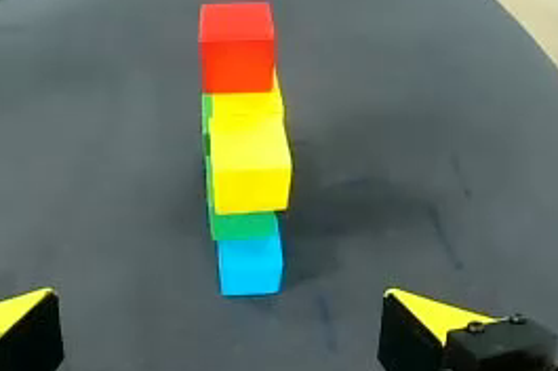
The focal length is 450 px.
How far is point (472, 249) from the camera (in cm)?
23.1
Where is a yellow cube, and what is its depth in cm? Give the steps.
Pixel: (249, 146)
Opposite edges: (251, 119), (251, 211)
Apparent size = 211 - 119 = 92 px
Physical size ≈ 3.8 cm
Distance = focal length × physical size / apparent size = 450 × 3.8 / 92 = 18.6 cm
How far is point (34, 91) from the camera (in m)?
0.339
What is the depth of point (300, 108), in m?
0.317
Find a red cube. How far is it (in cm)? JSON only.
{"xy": [234, 30], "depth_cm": 17.9}
